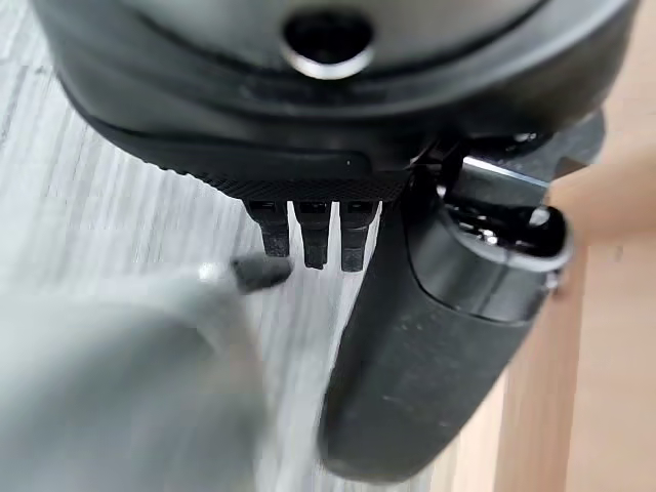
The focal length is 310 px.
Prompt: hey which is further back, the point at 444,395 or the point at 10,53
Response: The point at 10,53.

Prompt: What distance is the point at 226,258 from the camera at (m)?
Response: Around 0.549 m.

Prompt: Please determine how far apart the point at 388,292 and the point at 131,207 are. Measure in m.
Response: Around 0.580 m.

